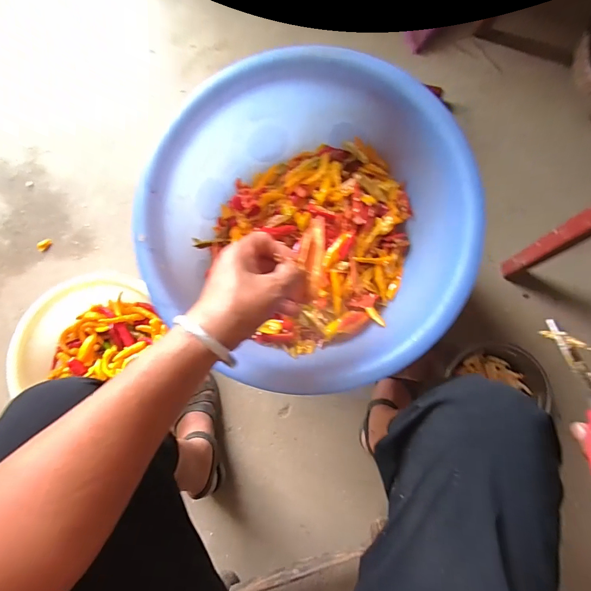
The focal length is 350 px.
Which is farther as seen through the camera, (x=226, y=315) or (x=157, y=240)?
(x=157, y=240)

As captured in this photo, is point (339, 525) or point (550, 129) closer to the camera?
point (339, 525)

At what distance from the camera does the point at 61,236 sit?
81.1 centimetres

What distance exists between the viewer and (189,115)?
38.1 centimetres

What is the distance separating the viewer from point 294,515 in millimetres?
705

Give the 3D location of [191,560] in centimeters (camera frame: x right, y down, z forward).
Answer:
(-10.7, 27.2, 36.2)

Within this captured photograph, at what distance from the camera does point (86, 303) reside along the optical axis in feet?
2.50

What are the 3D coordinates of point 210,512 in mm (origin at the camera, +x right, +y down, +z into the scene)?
(-172, 438, 710)

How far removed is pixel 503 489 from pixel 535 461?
0.04 m

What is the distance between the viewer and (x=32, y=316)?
2.228 feet

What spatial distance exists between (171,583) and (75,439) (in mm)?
198

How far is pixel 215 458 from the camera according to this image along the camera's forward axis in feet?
2.18

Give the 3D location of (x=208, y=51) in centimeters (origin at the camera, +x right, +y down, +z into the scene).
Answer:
(-21.9, -61.5, 88.6)

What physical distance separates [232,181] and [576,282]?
2.581 feet

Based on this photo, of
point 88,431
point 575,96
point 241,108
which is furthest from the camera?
point 575,96

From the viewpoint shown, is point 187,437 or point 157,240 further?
point 187,437

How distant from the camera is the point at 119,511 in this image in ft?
0.85

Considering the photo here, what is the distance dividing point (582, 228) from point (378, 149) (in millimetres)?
397

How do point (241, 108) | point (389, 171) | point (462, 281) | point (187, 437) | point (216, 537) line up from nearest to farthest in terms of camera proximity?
point (462, 281) → point (241, 108) → point (389, 171) → point (187, 437) → point (216, 537)

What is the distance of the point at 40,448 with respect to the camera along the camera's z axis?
0.775 feet

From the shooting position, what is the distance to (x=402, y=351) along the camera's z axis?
0.36 metres

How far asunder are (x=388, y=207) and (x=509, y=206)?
1.548ft

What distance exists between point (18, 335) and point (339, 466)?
67.2cm
